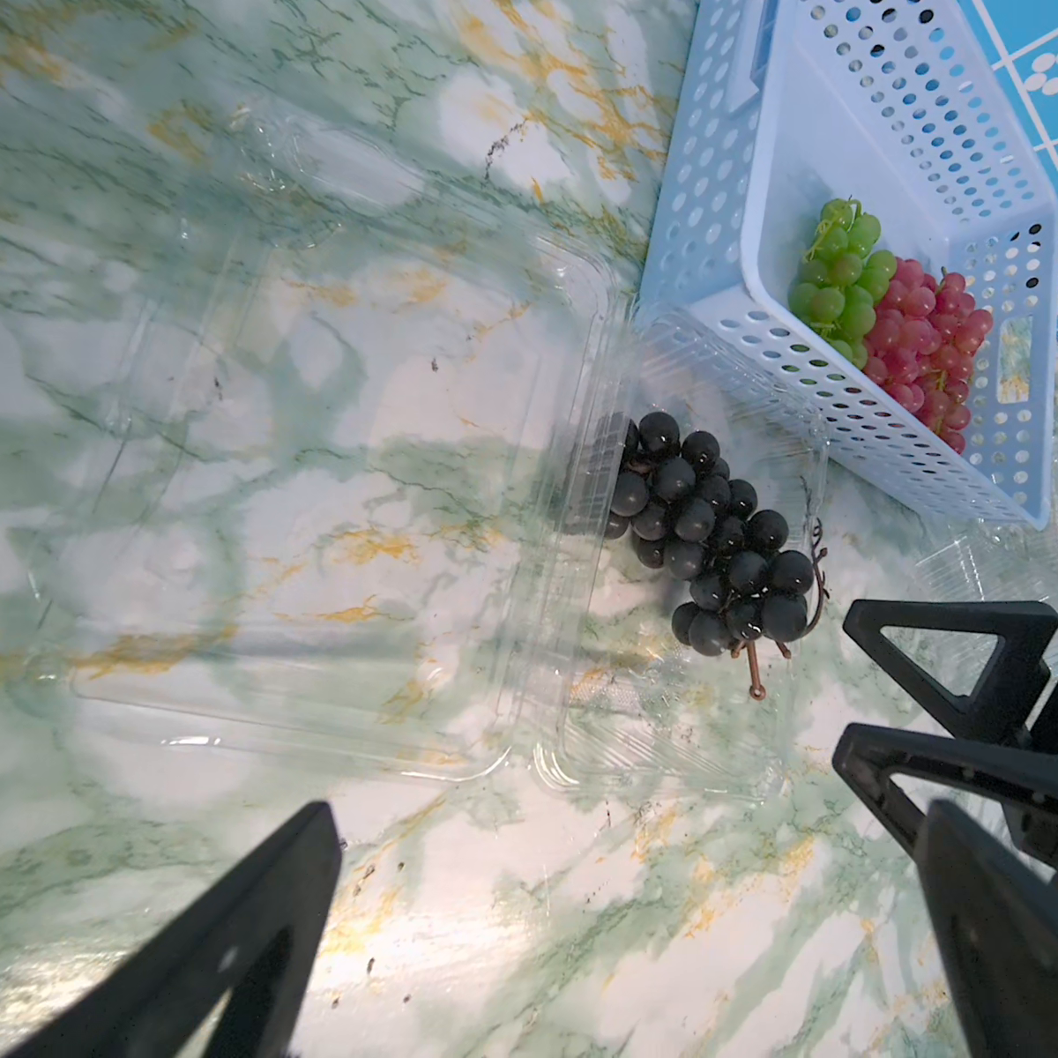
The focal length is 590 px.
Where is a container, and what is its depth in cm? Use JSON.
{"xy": [327, 575], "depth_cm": 20.3}
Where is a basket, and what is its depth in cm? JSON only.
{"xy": [838, 97], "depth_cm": 41.7}
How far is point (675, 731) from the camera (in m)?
0.301
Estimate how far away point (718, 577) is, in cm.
27.1
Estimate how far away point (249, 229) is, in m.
0.193
